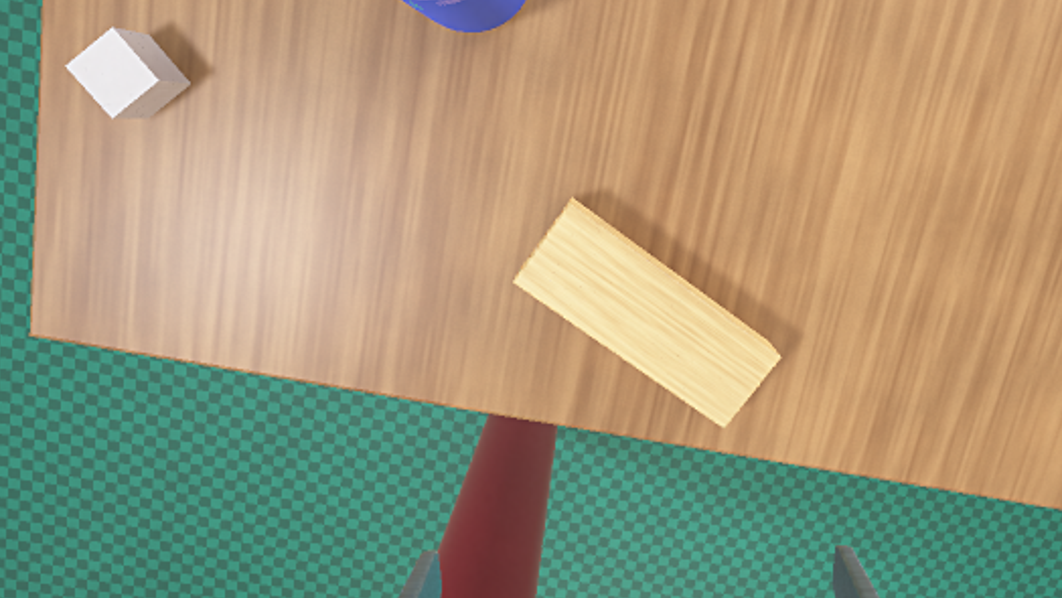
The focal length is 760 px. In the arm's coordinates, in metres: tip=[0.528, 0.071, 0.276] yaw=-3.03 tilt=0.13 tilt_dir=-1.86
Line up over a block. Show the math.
Block: at (647, 313)
Where the gripper would land: (612, 303)
Gap right in the picture ≈ 0.015 m
Gap up in the picture ≈ -0.005 m
Picture right, in the arm's axes = (cos(yaw), sin(yaw)) = (cos(-3.03), sin(-3.03)) = (-0.994, -0.111)
Picture up, in the arm's axes = (-sin(yaw), cos(yaw)) = (0.111, -0.994)
Move = gap right · picture right + gap up · picture up = 0.015 · (-0.994, -0.111) + (-0.005) · (0.111, -0.994) = (-0.015, 0.003) m
Goal = tip + move = (0.528, 0.071) + (-0.015, 0.003) = (0.513, 0.074) m
Distance to move = √((-0.015)² + 0.003²) = 0.015 m
Lined up before moving (within 0.02 m)? 0.015 < 0.02, so yes
